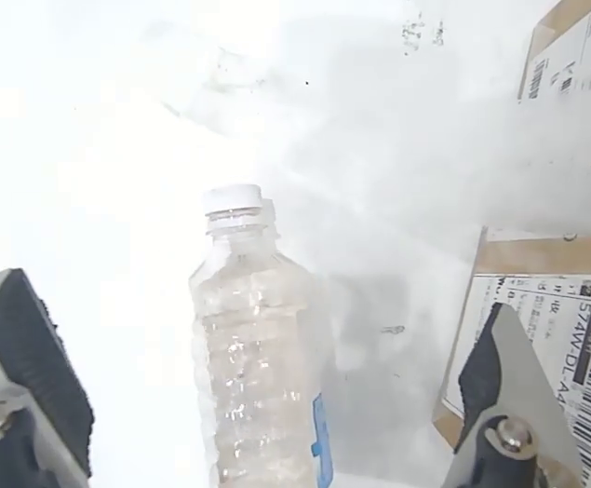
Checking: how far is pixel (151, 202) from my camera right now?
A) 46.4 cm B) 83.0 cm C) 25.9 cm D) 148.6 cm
C

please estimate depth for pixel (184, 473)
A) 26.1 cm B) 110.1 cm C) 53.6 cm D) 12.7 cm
A

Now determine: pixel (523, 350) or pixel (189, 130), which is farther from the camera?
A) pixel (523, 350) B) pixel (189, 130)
B

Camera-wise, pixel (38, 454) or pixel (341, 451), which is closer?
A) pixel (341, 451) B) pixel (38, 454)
B

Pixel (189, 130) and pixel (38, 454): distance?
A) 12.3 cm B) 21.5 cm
B

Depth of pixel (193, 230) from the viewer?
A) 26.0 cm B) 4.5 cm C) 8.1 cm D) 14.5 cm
A

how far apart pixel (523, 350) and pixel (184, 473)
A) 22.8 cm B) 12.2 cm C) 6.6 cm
A

